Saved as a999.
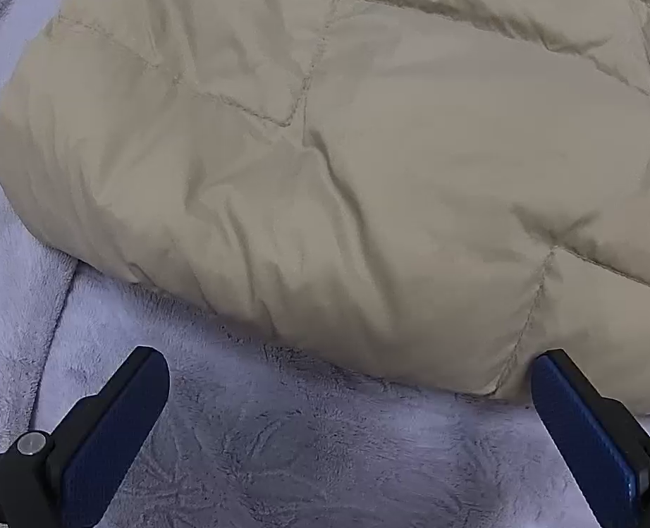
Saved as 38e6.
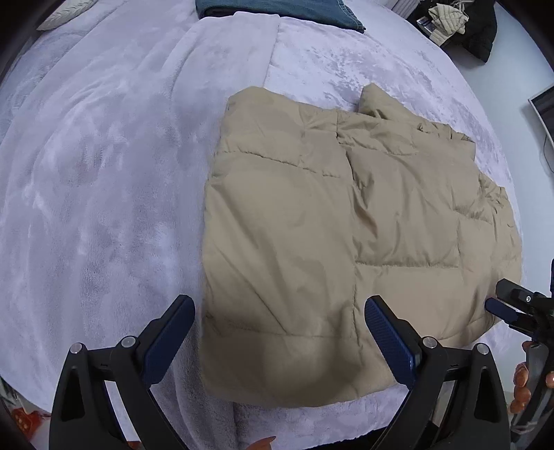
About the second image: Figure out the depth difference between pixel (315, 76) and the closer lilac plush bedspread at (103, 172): It's 10.8 cm deeper.
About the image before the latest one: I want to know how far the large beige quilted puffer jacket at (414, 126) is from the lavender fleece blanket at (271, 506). approx 13.5 cm
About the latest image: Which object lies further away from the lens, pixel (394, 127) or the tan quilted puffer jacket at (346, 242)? Pixel (394, 127) is the farther one.
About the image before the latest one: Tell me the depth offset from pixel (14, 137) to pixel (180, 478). It's 2.3 cm deeper.
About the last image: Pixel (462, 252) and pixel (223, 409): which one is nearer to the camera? I'd say pixel (223, 409).
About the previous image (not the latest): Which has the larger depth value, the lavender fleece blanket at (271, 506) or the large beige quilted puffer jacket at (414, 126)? That's the lavender fleece blanket.
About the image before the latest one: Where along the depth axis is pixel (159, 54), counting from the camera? It's roughly 12.8 cm from the lens.
